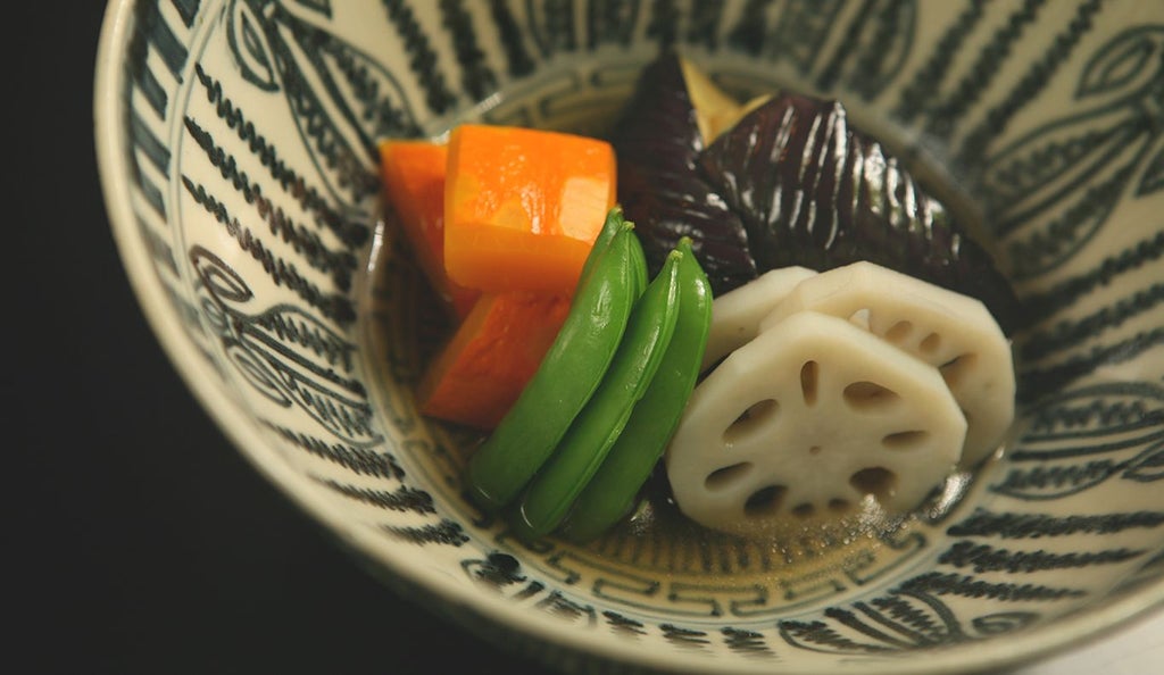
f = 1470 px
1. Tell me the distance from the viewpoint to the orange carrot piece at (424, 211). [inches] Return JSON.
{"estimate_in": 11.0}
2. Need to know how much deeper pixel (407, 118) is than the snap pea pod at (649, 413). [inches] Return JSON.
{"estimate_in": 2.4}
3. I need to know: is pixel (479, 242) nearer the camera than pixel (27, 121) is? Return JSON.
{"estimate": true}
4. What's the depth of the simmered vegetable at (841, 201) in this frame? [inches] Return JSON.
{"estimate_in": 10.4}
5. the depth at pixel (1152, 499)? [inches] Return JSON.
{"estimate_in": 9.5}
6. Estimate the distance that separates the orange carrot piece at (424, 211) and pixel (1152, 499). [inches] Return JSON.
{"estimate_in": 5.5}
